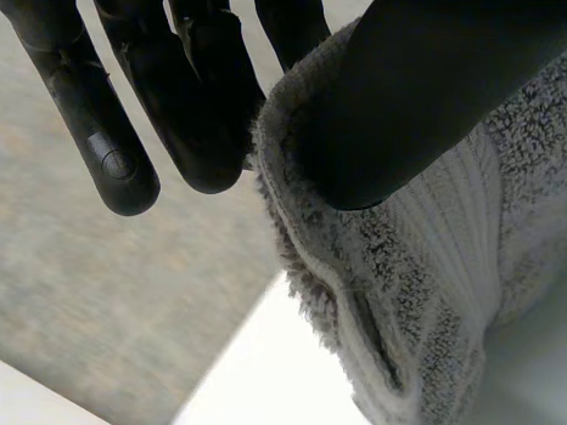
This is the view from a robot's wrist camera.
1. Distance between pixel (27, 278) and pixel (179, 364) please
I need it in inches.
Around 10.3 inches
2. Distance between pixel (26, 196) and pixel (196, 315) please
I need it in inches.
Around 12.1 inches
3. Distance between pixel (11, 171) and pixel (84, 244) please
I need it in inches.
Around 5.7 inches
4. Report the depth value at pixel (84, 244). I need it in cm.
Around 69.5 centimeters
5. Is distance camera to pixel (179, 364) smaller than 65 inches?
Yes
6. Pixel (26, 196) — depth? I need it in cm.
Around 66.6 centimeters
